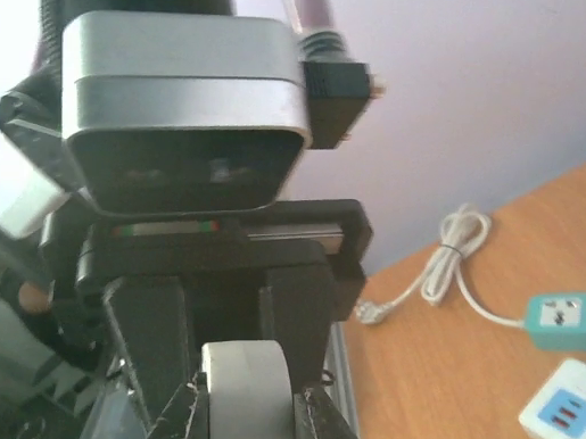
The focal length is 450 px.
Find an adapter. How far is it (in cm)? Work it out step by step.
Position in the image: (563, 320)
Opposite edges: (571, 293), (571, 349)
Apparent size = 349 - 293 = 56 px
Actual size ~ 5.4 cm
Depth = focal length * actual size / apparent size = 450 * 5.4 / 56 = 43.4 cm
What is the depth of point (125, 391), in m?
0.933
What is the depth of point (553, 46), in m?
0.573
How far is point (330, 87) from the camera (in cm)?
7.7
